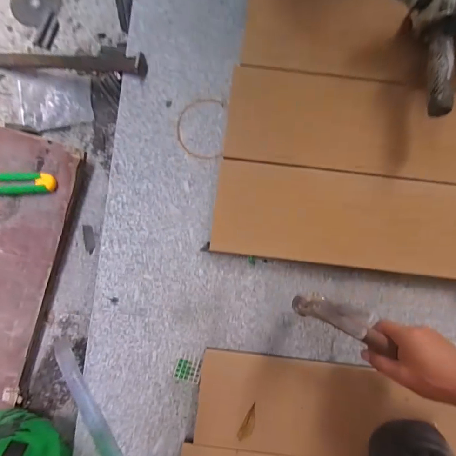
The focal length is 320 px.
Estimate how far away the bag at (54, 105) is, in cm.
61.4
